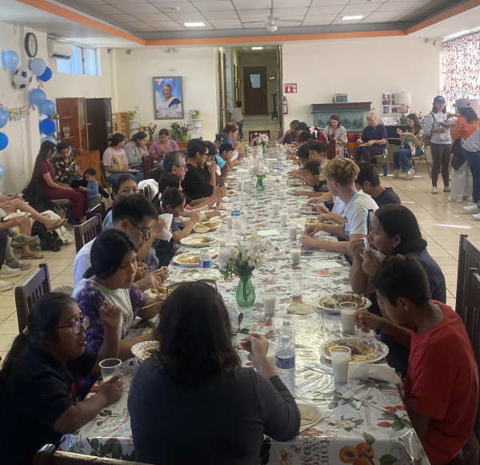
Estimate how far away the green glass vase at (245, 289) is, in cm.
240.4
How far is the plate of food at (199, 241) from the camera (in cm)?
358.2
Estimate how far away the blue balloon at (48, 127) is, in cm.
825.0
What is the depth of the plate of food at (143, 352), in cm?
197.9
